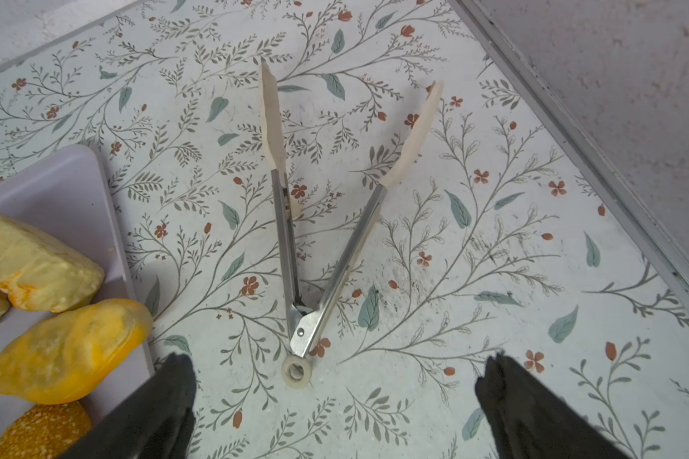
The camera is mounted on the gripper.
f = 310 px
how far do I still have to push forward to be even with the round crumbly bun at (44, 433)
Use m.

Estimated 0.064 m.

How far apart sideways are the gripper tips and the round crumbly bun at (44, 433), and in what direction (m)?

Estimate: 0.213 m left.

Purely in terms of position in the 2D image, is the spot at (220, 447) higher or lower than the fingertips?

In the 2D image, the spot at (220, 447) appears lower than the fingertips.

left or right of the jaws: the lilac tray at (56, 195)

Left.

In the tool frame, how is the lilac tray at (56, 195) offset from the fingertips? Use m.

You'd move 0.296 m left, 0.050 m down and 0.224 m forward.

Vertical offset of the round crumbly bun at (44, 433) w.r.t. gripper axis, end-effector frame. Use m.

You need 0.149 m down.

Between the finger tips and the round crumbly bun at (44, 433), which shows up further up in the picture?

In the picture, the finger tips appear further up.

